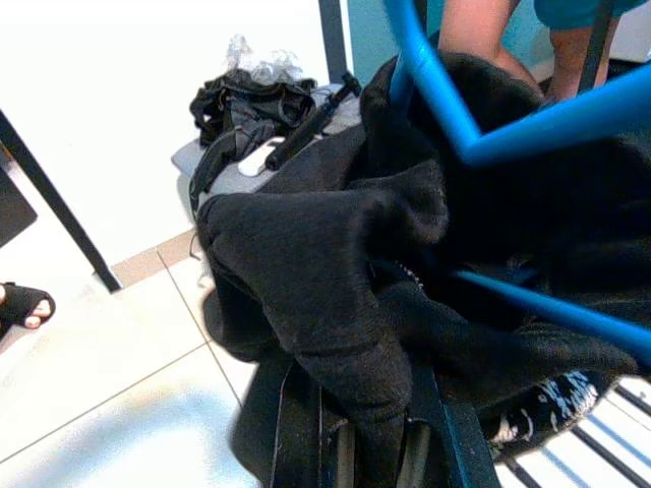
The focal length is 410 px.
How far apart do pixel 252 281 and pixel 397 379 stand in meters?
0.03

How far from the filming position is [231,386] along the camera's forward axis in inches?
32.64

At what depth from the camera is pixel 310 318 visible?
0.07 meters

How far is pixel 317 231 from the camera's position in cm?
6.7

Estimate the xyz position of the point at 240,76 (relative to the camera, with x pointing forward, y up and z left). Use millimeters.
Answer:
(897, 355, 185)

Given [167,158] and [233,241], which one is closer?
[233,241]

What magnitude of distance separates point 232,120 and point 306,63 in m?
0.39

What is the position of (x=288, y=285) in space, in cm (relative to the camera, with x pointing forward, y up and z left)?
(6.8, -0.8, 0.6)

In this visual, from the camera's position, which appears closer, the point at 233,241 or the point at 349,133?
the point at 233,241

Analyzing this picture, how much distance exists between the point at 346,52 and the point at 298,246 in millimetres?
1219

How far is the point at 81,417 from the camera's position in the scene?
2.779 ft

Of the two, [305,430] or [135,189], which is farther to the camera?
[135,189]

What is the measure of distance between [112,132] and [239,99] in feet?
1.22

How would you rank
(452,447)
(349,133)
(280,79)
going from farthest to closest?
(280,79) > (349,133) > (452,447)

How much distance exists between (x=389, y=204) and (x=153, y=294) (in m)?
1.13

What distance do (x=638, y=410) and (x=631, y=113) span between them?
791 millimetres

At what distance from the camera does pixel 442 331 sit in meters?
0.08

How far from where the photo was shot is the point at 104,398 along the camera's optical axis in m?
0.87

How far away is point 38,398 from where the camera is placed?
914 mm

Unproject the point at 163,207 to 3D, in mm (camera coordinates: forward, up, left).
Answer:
(1190, 89, 471)

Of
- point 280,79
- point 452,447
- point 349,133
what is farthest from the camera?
point 280,79

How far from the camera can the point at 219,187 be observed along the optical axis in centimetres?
82.9

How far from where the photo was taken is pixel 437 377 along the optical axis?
0.268ft
